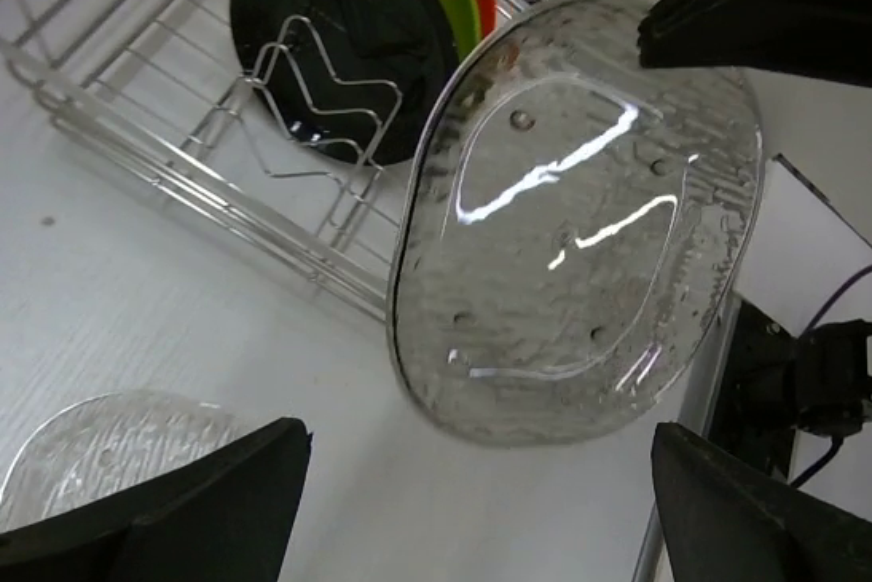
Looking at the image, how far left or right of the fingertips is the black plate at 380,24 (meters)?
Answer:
About 0.071 m left.
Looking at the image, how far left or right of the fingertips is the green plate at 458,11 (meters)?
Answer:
About 0.022 m left.
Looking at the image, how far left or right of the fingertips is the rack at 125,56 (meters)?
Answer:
About 0.242 m left.
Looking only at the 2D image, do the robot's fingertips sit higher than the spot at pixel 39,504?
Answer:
Yes.
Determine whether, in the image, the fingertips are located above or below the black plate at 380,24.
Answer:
The fingertips appear below the black plate at 380,24 in the image.
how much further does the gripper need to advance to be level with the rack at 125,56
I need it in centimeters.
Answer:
33.0 cm more.
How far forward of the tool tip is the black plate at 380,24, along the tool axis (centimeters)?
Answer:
Roughly 33.0 cm ahead of the tips.
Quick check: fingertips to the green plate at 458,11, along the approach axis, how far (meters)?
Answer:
0.338 m along the approach axis.
